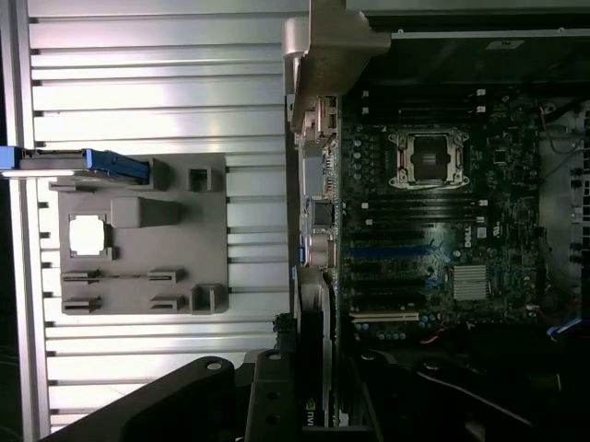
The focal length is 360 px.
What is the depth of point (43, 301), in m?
0.483
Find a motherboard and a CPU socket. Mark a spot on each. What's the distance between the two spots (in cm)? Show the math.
Motherboard: pixel (437, 177), depth ~ 45.6 cm
CPU socket: pixel (429, 152), depth ~ 45.4 cm
Gap across the image ~ 3.3 cm
Depth gap = 45.6 - 45.4 = 0.2 cm
Distance = sqrt(gap across the image**2 + depth gap**2) = sqrt(3.3**2 + 0.2**2) = 3.3 cm
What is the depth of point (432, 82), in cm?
44.8
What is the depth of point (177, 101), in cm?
47.2
